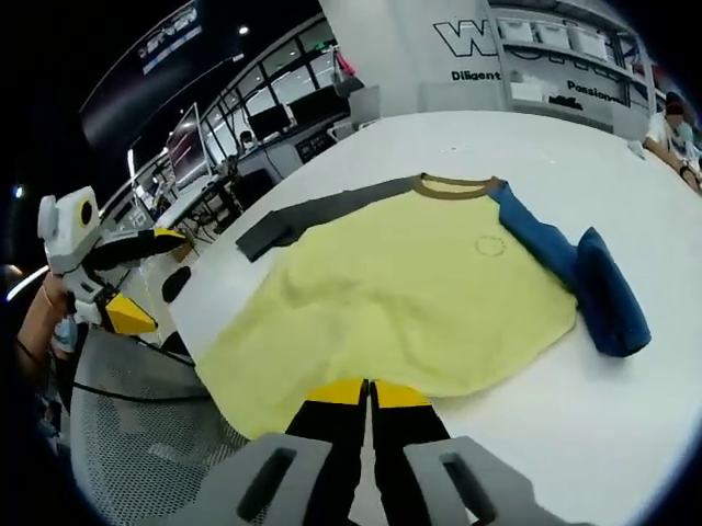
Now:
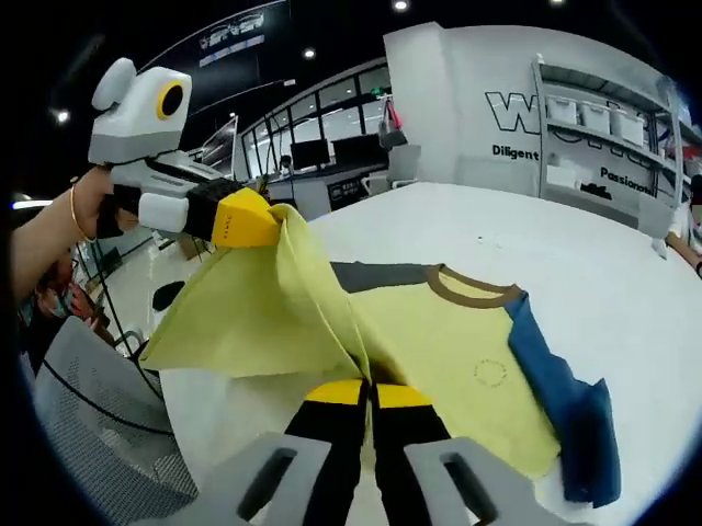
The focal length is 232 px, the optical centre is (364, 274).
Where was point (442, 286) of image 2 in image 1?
[428, 189]
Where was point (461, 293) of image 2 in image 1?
[446, 190]
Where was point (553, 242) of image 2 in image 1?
[524, 144]
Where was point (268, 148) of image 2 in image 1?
[225, 130]
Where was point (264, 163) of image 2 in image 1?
[226, 146]
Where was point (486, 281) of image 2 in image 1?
[467, 179]
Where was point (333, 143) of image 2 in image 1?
[290, 105]
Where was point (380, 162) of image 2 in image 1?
[340, 111]
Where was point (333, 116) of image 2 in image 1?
[283, 81]
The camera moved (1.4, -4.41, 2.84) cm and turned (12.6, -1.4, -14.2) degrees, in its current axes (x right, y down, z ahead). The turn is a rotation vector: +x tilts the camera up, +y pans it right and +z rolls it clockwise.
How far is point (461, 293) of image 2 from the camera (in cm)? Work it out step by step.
In image 1: (446, 190)
Lens distortion: too large to triangulate
Estimated depth ≈ 29.3 cm
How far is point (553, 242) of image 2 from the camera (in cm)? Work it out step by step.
In image 1: (524, 144)
Lens distortion: too large to triangulate
Estimated depth ≈ 39.0 cm
